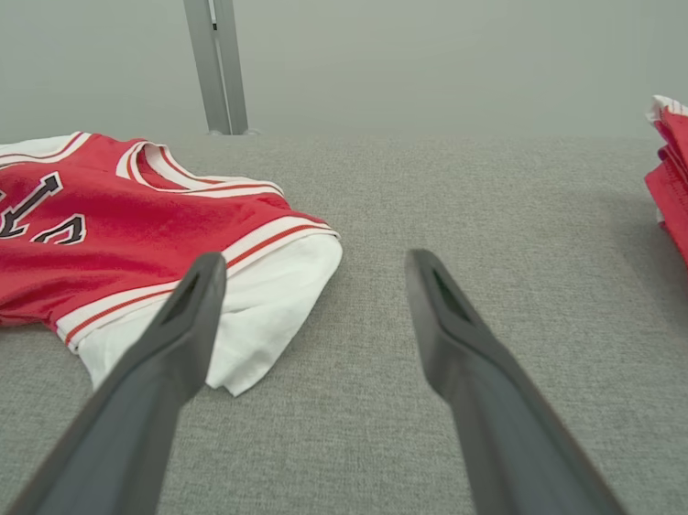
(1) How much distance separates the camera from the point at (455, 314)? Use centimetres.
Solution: 8.9 cm
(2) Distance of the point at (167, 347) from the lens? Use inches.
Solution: 3.1 in
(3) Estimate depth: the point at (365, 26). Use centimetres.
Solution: 68.3 cm
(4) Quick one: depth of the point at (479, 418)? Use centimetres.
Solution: 7.3 cm
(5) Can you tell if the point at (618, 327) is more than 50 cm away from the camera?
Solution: no
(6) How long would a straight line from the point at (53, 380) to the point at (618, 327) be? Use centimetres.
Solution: 28.0 cm
